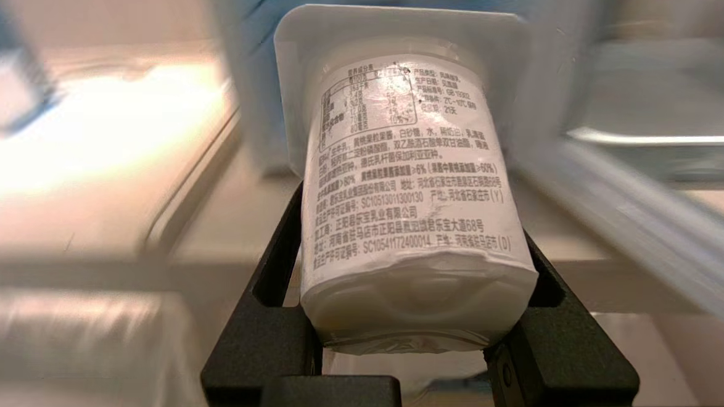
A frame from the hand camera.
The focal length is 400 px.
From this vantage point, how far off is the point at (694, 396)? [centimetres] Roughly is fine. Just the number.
75
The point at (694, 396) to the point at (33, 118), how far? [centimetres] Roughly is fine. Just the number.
139
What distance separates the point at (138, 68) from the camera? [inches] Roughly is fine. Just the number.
39
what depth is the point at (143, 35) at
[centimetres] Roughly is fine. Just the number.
101
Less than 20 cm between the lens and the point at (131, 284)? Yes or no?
no
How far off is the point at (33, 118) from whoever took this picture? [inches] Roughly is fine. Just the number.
31
